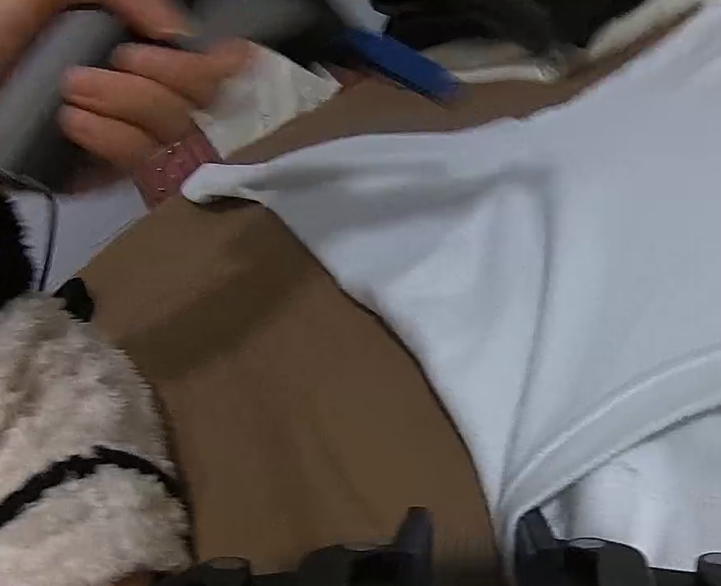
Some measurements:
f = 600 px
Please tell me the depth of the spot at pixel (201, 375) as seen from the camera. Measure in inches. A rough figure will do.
about 12 in
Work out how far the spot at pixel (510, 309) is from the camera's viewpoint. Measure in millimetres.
about 231 mm
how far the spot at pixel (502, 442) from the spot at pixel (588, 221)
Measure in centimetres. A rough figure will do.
about 12 cm
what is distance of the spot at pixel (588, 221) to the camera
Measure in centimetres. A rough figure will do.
about 26 cm
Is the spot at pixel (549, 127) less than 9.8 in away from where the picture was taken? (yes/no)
no
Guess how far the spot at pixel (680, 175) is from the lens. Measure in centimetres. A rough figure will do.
about 26 cm
